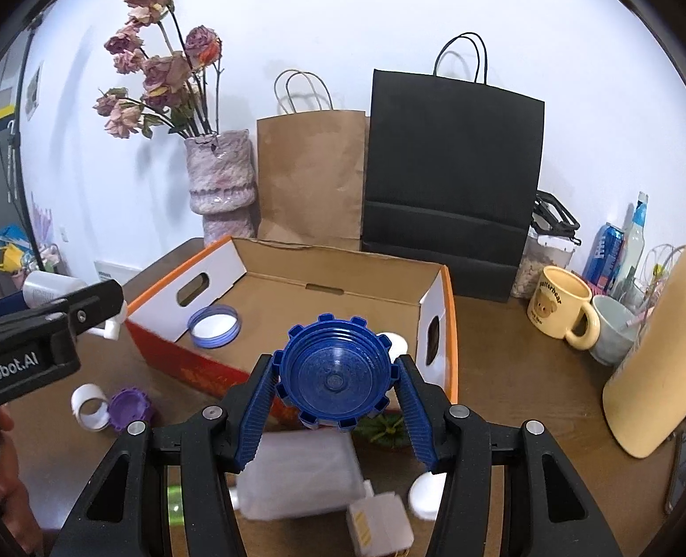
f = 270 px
Prompt: depth of the blue ridged cap at [336, 380]
Report lengths in meters. Number only.
Response: 0.12

Prompt: Give the 3D distance separating the blue ridged cap at [336, 380] and the point at [293, 386]. Report lengths in meters. Number only.
Response: 0.02

Prompt: What is the Euclidean distance between the point at [510, 357] and the open cardboard box at [340, 280]? Report lengths in meters. Number only.
Response: 0.25

